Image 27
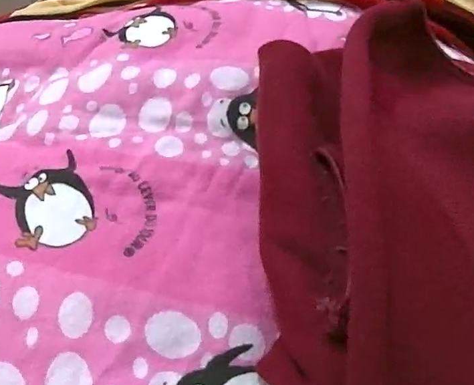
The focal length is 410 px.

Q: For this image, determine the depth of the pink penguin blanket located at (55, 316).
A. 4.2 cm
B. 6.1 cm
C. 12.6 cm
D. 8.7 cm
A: C
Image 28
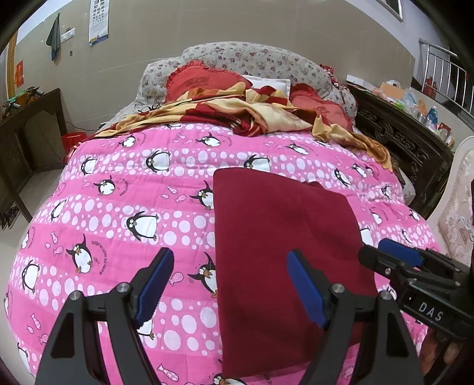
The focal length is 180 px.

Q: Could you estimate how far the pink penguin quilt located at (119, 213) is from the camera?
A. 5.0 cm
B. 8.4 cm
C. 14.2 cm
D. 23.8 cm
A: D
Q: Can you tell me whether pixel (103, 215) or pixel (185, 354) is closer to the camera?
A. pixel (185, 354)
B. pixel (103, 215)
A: A
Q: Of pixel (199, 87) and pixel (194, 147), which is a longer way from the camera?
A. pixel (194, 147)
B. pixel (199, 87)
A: B
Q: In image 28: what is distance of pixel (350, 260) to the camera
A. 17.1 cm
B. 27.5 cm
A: A
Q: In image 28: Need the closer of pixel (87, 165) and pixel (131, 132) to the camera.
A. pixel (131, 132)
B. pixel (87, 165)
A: B
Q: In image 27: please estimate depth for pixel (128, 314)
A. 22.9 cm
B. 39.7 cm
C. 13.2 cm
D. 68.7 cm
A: C
